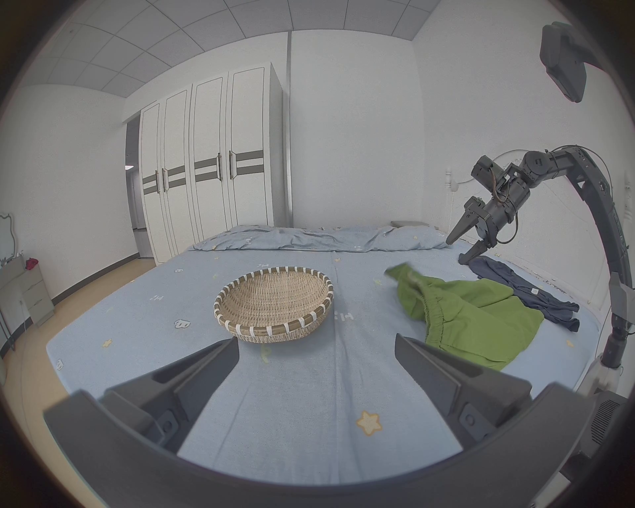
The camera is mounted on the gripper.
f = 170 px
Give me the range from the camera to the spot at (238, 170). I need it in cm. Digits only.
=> 125.9
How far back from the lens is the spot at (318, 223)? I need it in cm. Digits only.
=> 190.6
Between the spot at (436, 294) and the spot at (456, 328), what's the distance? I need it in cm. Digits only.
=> 7.8
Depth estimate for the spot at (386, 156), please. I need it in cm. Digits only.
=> 165.1
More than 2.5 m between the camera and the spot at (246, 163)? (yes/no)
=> No
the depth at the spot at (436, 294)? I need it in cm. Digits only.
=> 30.0
